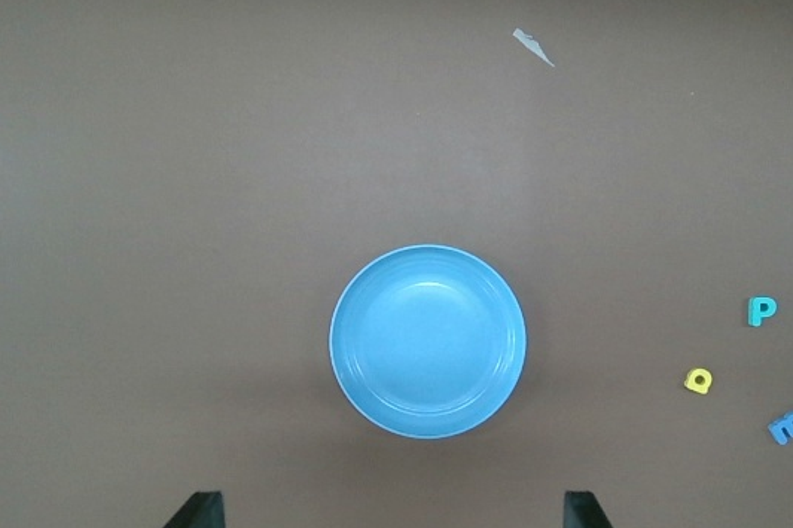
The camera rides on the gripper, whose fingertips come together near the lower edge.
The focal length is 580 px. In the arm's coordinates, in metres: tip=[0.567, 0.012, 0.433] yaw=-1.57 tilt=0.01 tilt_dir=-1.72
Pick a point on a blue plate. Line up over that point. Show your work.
Blue plate: pixel (429, 330)
Where the gripper would land: (418, 309)
Offset right in the picture ≈ 0.011 m
Offset up in the picture ≈ -0.022 m
Picture right, in the arm's axes = (cos(yaw), sin(yaw)) = (cos(-1.57), sin(-1.57)) = (0.001, -1.000)
Picture up, in the arm's axes = (-sin(yaw), cos(yaw)) = (1.000, 0.001)
Move = offset right * picture right + offset up * picture up = 0.011 * (0.001, -1.000) + (-0.022) * (1.000, 0.001) = (-0.022, -0.011) m
Goal = tip + move = (0.567, 0.012) + (-0.022, -0.011) = (0.545, 0.001) m
Distance to move = sqrt((-0.022)^2 + (-0.011)^2) = 0.025 m
Already lined up (within 0.02 m)? 0.025 >= 0.02, so no
